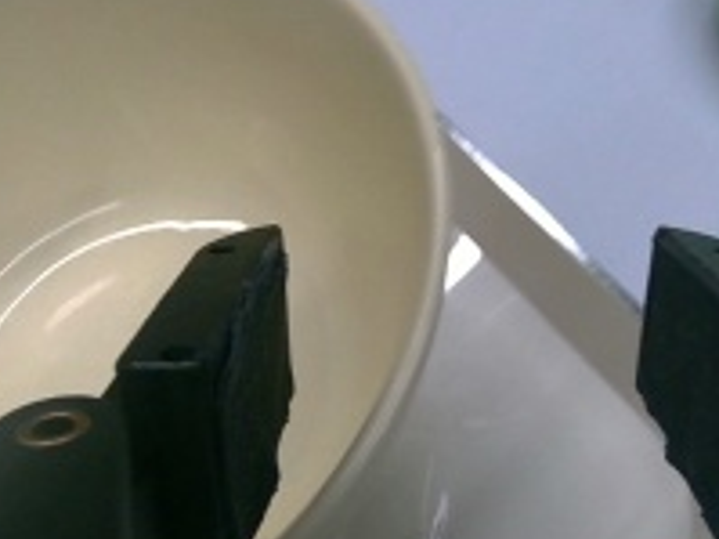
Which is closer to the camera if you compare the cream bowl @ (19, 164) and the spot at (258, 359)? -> The spot at (258, 359) is nearer the lens.
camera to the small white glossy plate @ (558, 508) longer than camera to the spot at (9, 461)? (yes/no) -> yes
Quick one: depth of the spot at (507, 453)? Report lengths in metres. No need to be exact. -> Around 0.15 m.
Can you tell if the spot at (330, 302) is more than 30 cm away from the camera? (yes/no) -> no
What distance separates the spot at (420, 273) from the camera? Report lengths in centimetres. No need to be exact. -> 10 cm or so.
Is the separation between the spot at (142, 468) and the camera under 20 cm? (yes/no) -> yes
